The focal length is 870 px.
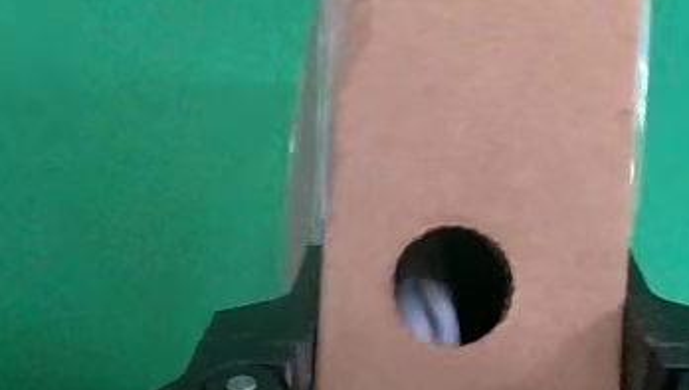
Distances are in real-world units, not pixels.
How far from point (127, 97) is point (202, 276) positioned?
0.086 metres

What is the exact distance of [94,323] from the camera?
0.388 metres

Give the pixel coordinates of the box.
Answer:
[484, 131]

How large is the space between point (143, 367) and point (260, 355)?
0.277 meters

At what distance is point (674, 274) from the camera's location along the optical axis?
1.304 ft

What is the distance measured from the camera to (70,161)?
395 millimetres

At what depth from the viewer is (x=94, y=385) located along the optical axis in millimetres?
384

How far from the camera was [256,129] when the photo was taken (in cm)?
39.8

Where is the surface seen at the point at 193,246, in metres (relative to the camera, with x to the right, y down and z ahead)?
(-0.067, 0.024, 0.392)

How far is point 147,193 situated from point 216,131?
4.1cm

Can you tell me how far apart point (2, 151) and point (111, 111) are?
50mm

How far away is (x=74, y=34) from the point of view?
15.81 inches

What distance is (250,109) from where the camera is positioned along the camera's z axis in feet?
1.310

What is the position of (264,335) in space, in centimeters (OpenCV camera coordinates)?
(-1.2, 2.1, 13.2)

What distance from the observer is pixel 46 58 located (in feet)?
1.312
